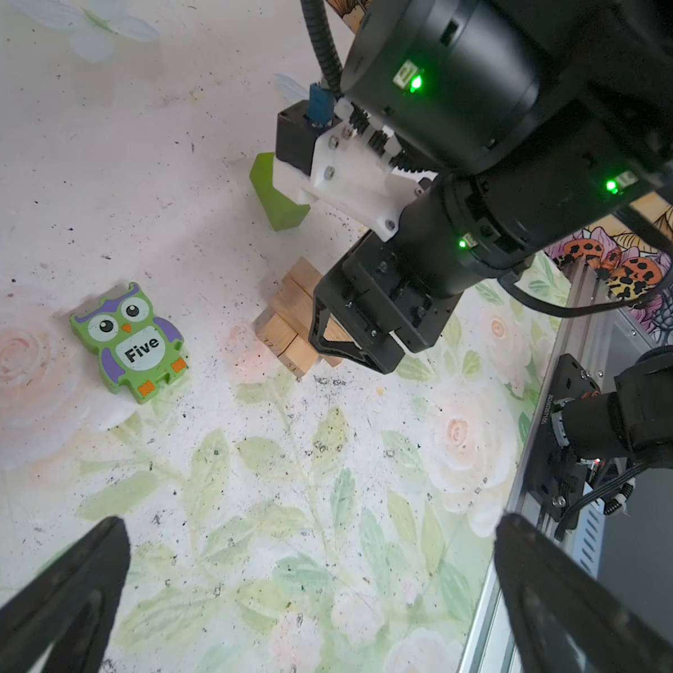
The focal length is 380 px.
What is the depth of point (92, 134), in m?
0.314
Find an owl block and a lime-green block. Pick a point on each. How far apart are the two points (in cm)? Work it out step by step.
Owl block: pixel (135, 342), depth ≈ 25.5 cm
Lime-green block: pixel (285, 213), depth ≈ 34.6 cm
Offset in the image plane ≈ 14.1 cm
Depth offset = 34.6 − 25.5 = 9.1 cm
Straight-line distance = √(offset in the image plane² + depth offset²) = √(14.1² + 9.1²) = 16.8 cm
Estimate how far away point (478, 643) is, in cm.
31.1
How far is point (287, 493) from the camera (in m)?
0.284
